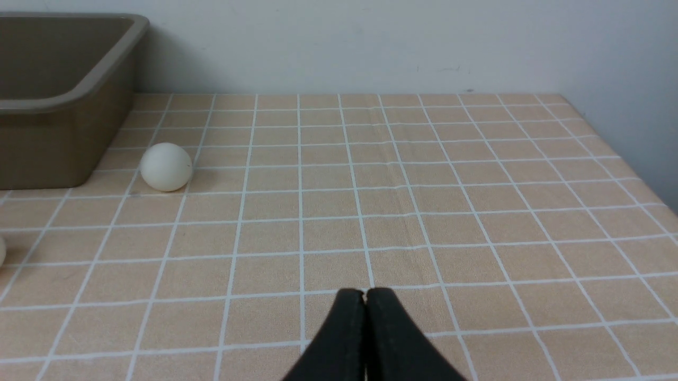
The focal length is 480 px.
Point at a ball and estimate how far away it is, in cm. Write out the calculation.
Location: (166, 166)
Edges: (143, 178), (189, 155)
Size in the image = sqrt((189 - 143)^2 + (178 - 155)^2) = 51 px
Physical size ≈ 4.1 cm
Depth = focal length * physical size / size in the image = 480 * 4.1 / 51 = 38.6 cm
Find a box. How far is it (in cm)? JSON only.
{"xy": [63, 106], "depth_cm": 34.4}
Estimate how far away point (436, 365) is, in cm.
7.9
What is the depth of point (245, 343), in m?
0.290
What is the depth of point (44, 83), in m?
0.529
